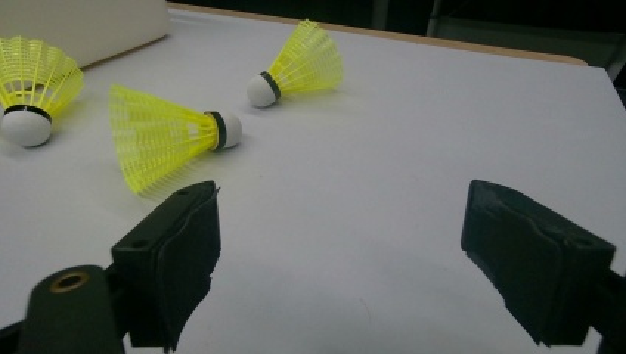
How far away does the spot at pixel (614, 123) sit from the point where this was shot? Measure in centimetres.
Approximately 27 centimetres.
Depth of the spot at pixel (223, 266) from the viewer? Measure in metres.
I'd estimate 0.16 metres.
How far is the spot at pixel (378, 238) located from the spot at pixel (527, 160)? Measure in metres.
Approximately 0.14 metres.
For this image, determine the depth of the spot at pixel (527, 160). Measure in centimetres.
Roughly 23 centimetres from the viewpoint.
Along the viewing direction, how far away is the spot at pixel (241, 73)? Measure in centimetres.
Around 34 centimetres.
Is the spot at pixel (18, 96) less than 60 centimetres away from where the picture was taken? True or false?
True
